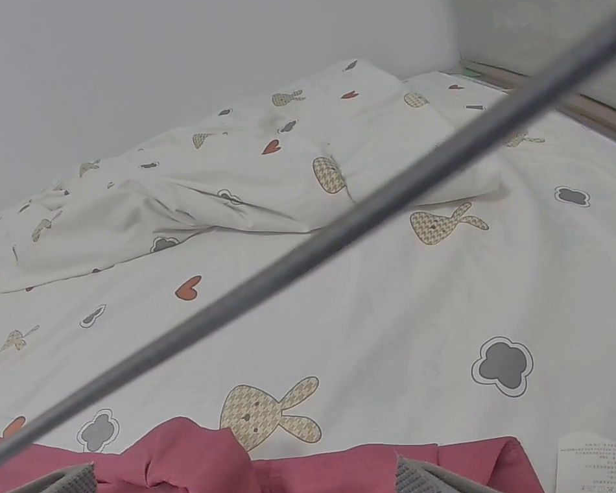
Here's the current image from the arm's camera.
<question>Quick one: depth of the surface at 45,75 (centimeters)?</question>
<answer>approximately 75.0 centimeters</answer>
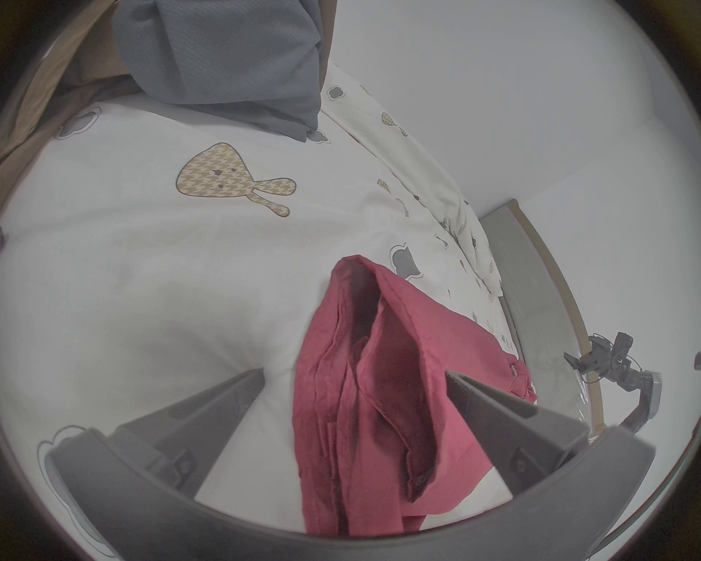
<question>Quick one: depth of the surface at 464,278 (centimeters)?</question>
<answer>approximately 43.1 centimeters</answer>
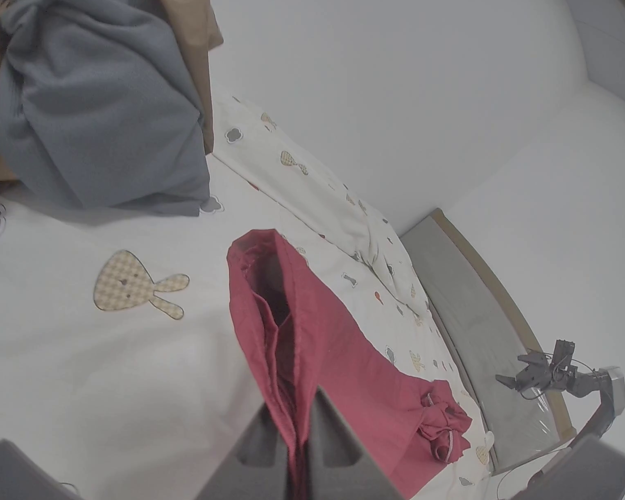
<question>Quick one: depth of the surface at 193,424 (centimeters)?</question>
<answer>approximately 10.5 centimeters</answer>
